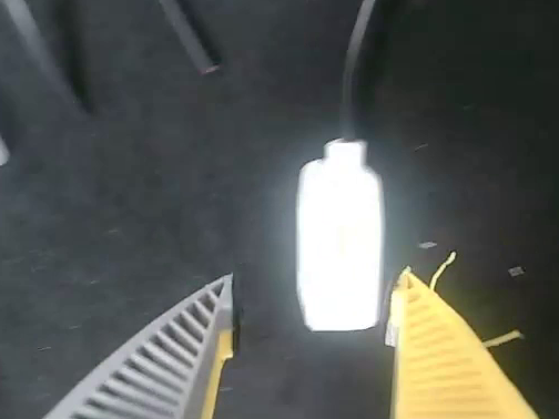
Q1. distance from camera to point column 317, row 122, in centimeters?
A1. 16.5 cm

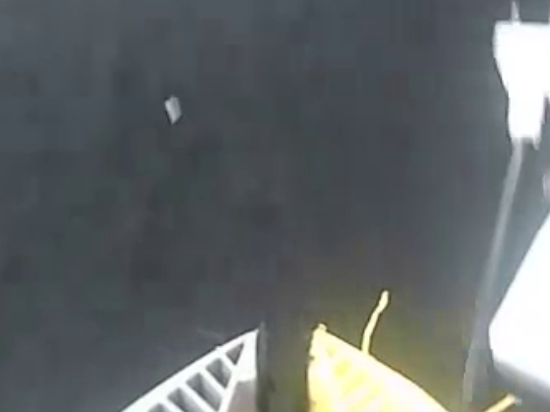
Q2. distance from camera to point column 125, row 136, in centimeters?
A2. 29.0 cm

